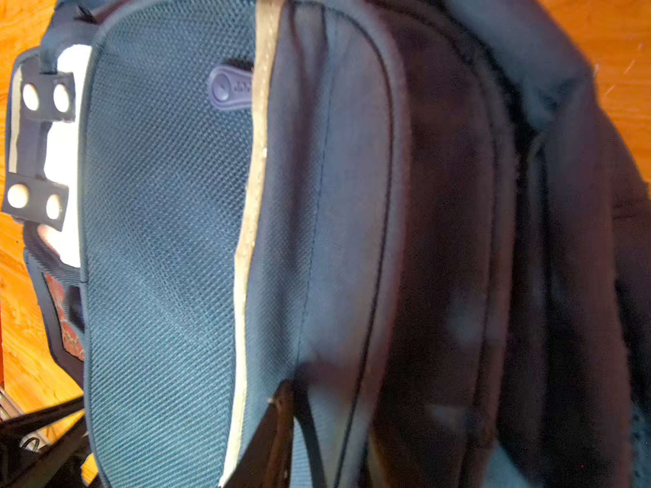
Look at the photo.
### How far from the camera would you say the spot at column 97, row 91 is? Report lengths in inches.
4.6 in.

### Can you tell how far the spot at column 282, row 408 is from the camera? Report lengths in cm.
7.8 cm.

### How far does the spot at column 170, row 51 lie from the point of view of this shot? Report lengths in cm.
9.5 cm.

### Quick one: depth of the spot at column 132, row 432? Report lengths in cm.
13.2 cm.

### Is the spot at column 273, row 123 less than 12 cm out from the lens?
Yes.

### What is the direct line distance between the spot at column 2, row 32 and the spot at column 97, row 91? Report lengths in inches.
21.4 in.

